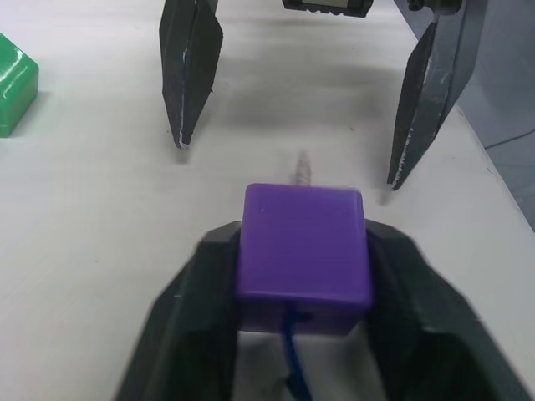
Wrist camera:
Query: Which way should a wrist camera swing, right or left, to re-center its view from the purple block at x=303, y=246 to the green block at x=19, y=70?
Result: left
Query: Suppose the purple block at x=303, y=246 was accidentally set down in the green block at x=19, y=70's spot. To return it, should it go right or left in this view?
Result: right
